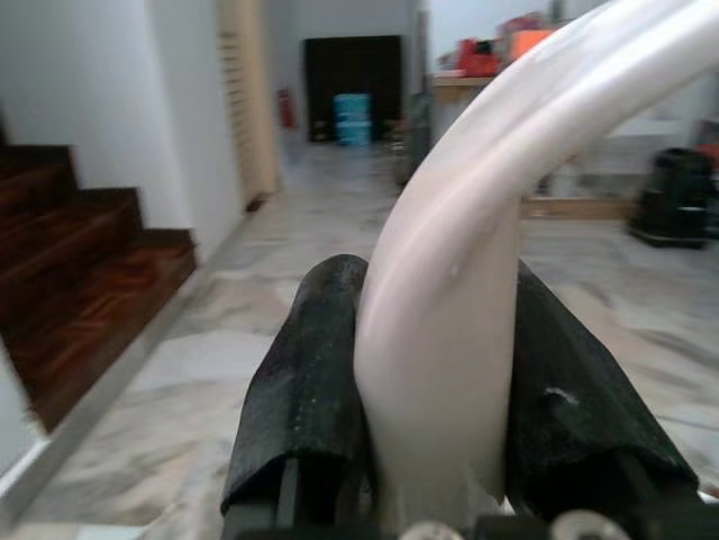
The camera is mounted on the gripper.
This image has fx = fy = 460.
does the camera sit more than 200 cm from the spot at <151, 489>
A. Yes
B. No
B
